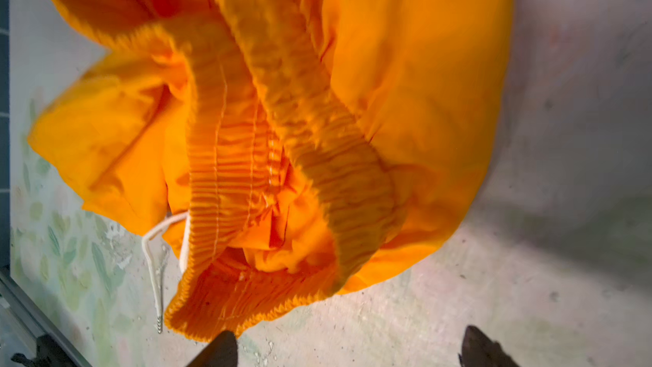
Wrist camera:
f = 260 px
Prompt: How far off are the gripper fingertips from the orange shorts at (409,90)? In centimetres, please.
Response: 10.2 cm

